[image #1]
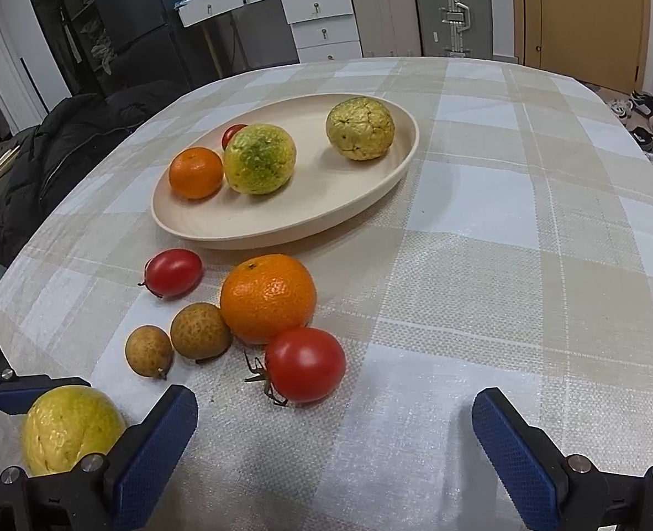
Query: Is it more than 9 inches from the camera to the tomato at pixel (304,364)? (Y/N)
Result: N.
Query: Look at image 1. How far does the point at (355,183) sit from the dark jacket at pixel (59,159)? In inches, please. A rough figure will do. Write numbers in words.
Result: Thirty-two inches.
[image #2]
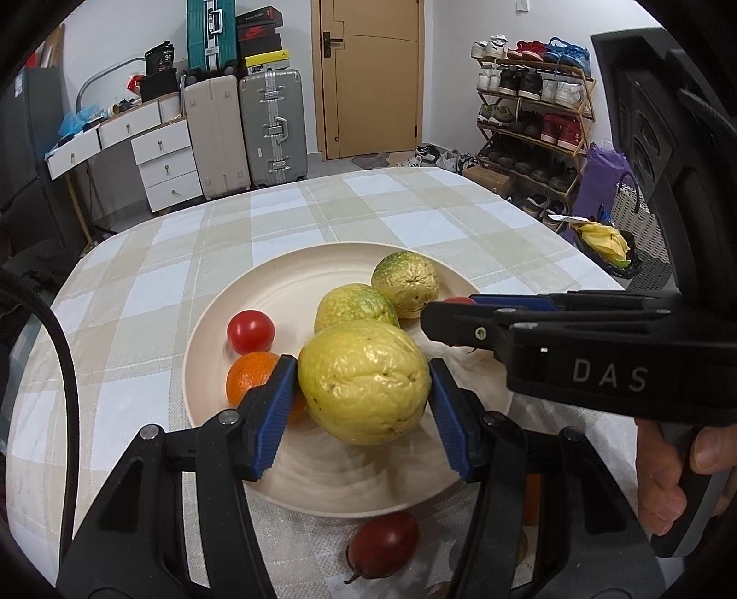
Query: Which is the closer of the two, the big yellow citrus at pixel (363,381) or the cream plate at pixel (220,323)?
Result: The big yellow citrus.
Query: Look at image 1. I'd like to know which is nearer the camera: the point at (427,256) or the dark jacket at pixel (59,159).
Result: The point at (427,256).
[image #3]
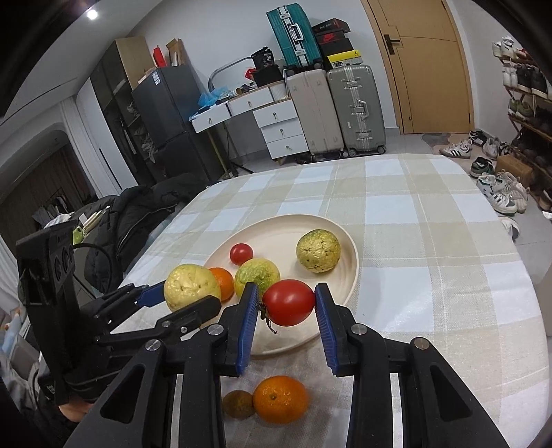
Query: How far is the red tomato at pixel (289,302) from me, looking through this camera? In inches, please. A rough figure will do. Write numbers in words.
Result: Four inches.
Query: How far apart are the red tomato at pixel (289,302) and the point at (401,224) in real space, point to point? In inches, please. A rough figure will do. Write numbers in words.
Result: Nine inches.
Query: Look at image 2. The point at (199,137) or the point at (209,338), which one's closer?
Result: The point at (209,338).
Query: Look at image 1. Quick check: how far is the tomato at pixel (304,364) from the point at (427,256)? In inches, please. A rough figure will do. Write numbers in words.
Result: Four inches.
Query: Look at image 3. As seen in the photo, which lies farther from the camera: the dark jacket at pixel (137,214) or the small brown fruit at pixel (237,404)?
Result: The dark jacket.
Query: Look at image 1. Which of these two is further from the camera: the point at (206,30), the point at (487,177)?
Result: The point at (206,30).
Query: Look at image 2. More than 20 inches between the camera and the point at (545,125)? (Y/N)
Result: Y.
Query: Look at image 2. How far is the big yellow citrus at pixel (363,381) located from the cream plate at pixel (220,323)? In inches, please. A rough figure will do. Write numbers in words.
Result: Seven inches.
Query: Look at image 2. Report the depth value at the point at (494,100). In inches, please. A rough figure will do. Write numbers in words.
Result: Sixty-two inches.
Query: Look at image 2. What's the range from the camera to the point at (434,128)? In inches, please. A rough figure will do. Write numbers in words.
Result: Ninety-nine inches.
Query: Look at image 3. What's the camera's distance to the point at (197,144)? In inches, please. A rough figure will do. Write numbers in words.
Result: Eighty inches.
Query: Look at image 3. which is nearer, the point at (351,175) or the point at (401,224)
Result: The point at (401,224).
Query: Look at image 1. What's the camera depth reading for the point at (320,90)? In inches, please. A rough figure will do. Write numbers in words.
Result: Seventeen inches.
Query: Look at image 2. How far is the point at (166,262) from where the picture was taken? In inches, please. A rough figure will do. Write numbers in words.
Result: Thirteen inches.
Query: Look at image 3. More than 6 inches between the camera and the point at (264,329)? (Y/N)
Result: Y.
